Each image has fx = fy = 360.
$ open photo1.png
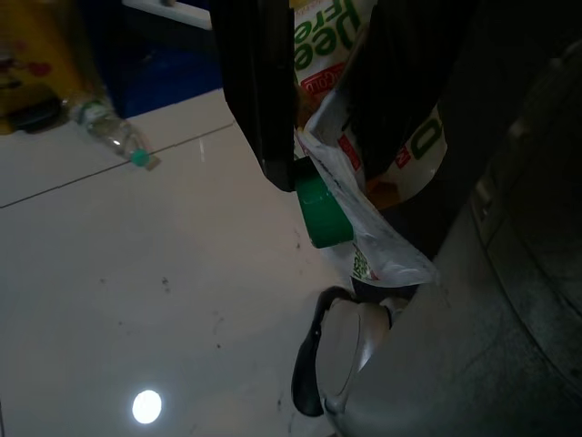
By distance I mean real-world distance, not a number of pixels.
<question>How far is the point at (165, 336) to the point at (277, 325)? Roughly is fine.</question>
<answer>approximately 18 centimeters</answer>
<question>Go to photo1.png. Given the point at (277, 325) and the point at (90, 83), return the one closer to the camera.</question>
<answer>the point at (277, 325)</answer>
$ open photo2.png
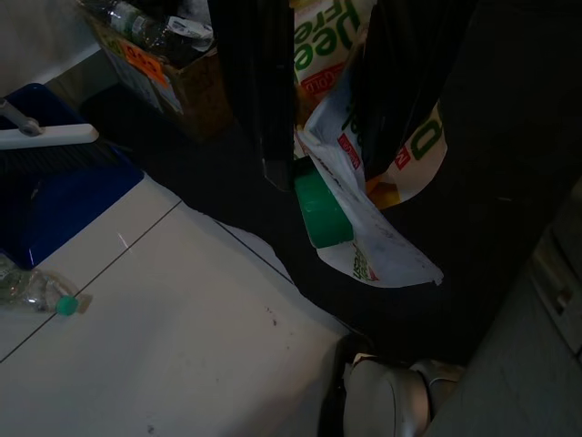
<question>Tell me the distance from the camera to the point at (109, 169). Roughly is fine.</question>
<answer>approximately 70 centimeters</answer>
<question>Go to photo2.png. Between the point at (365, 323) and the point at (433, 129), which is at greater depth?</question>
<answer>the point at (365, 323)</answer>
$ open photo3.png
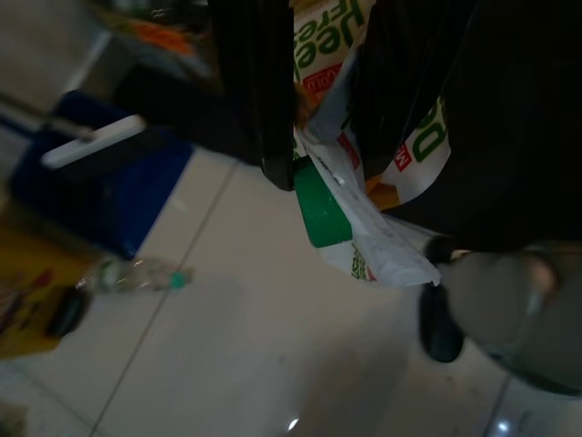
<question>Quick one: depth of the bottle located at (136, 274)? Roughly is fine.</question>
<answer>approximately 66 centimeters</answer>
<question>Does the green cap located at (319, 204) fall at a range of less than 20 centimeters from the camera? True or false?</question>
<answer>true</answer>
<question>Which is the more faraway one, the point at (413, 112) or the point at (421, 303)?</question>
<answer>the point at (421, 303)</answer>
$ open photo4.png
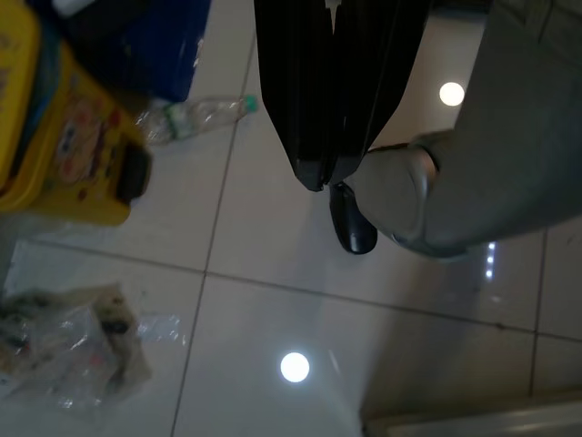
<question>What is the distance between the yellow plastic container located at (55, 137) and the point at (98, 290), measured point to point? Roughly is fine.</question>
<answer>approximately 29 centimeters</answer>
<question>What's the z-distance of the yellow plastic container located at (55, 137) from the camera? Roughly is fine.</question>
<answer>approximately 41 centimeters</answer>
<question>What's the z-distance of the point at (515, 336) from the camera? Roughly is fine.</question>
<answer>approximately 61 centimeters</answer>
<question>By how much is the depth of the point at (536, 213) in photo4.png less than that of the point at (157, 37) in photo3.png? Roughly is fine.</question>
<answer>44 centimeters</answer>
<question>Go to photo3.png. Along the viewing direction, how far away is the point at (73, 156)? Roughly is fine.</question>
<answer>approximately 67 centimeters</answer>
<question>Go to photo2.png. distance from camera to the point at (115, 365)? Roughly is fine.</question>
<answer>approximately 55 centimeters</answer>
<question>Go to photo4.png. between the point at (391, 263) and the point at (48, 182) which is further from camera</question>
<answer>the point at (391, 263)</answer>
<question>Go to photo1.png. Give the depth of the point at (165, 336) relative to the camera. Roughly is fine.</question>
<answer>approximately 57 centimeters</answer>
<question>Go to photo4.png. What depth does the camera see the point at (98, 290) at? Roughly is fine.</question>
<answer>approximately 61 centimeters</answer>
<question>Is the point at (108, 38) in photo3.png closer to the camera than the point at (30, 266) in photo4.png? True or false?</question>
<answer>false</answer>
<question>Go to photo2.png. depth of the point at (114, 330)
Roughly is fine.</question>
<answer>approximately 57 centimeters</answer>
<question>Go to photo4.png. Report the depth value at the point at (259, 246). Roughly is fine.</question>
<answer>approximately 62 centimeters</answer>
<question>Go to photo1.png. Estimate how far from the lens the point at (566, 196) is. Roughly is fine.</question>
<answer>approximately 8 centimeters</answer>
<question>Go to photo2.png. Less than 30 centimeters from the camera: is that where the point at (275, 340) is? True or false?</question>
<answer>false</answer>
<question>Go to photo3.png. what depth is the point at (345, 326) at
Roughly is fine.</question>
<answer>approximately 60 centimeters</answer>
